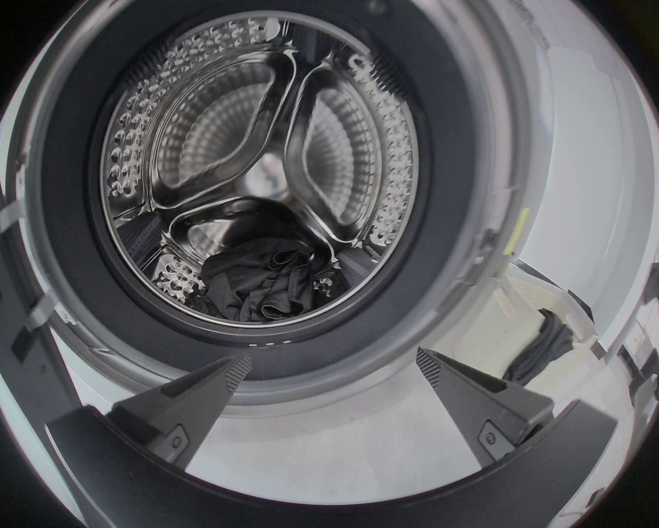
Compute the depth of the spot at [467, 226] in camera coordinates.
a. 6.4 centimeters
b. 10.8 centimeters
b
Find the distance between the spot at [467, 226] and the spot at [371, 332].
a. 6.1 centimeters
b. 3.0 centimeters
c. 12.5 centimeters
c
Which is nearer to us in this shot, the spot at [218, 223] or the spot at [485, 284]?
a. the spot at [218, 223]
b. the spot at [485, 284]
b
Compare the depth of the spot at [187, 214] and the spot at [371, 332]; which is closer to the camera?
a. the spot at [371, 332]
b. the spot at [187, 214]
a
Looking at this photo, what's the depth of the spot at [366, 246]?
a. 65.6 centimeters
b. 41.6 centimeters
b
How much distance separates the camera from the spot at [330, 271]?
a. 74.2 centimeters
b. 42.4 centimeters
b
